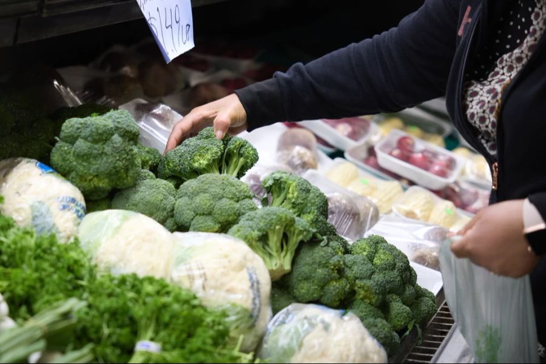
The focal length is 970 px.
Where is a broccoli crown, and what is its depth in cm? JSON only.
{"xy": [208, 157], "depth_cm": 135.3}
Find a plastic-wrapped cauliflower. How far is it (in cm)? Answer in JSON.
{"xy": [225, 281], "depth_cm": 112.9}
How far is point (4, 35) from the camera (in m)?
1.25
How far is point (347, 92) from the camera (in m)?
1.61
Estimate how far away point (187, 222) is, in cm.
125.9
